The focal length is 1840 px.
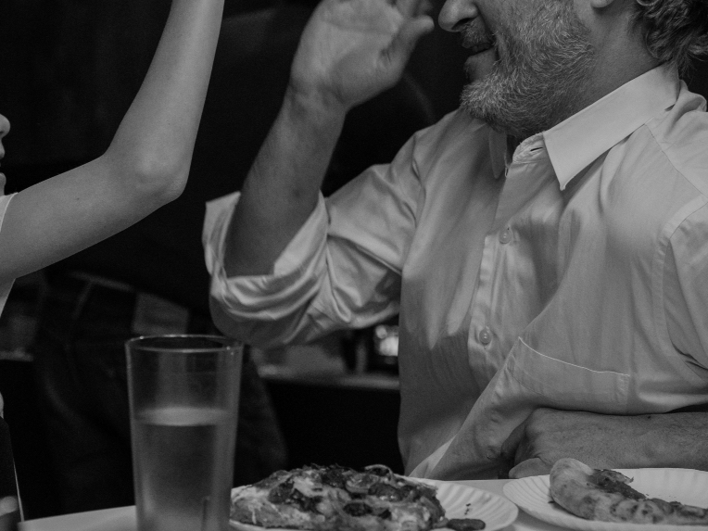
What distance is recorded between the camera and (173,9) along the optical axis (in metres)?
1.64

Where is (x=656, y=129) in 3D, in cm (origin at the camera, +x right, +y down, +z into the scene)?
(32, -15, 197)

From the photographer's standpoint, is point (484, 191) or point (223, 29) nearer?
point (484, 191)

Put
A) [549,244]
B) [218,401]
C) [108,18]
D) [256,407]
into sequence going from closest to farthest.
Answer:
1. [218,401]
2. [549,244]
3. [256,407]
4. [108,18]

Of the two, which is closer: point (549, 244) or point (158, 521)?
point (158, 521)

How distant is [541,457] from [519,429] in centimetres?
13

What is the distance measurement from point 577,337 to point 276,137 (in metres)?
0.42

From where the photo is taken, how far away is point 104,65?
4326mm

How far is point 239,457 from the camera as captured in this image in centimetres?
312

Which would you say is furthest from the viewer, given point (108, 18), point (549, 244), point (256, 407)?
point (108, 18)

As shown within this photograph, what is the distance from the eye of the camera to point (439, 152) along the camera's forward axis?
85.8 inches

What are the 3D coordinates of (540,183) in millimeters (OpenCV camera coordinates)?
(203, -89, 2011)

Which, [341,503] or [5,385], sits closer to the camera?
[341,503]

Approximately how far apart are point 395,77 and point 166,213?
119cm

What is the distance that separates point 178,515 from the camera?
1.27 m

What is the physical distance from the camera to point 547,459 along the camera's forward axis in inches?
68.4

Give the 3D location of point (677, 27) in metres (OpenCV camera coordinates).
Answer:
(0.37, -0.27, 2.09)

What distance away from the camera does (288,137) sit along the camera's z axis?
6.65 ft

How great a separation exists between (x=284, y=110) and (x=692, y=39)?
0.48 m

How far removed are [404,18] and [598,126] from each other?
0.85 feet

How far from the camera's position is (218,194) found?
327cm

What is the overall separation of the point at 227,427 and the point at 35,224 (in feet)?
1.37

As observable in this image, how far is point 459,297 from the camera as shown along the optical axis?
80.3 inches
